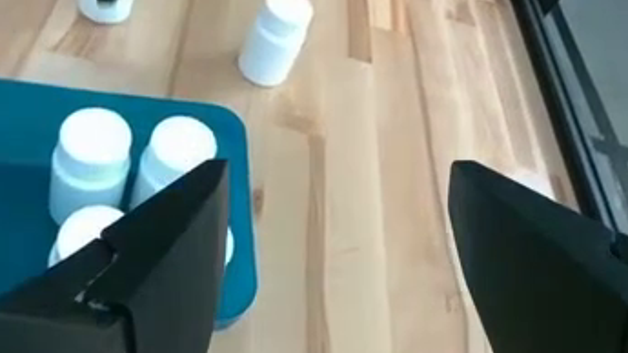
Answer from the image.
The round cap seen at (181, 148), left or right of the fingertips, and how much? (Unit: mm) 73 mm left
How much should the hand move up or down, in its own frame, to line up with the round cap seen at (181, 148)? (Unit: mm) 85 mm down
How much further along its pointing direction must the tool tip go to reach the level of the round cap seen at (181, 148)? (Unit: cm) 19.1 cm
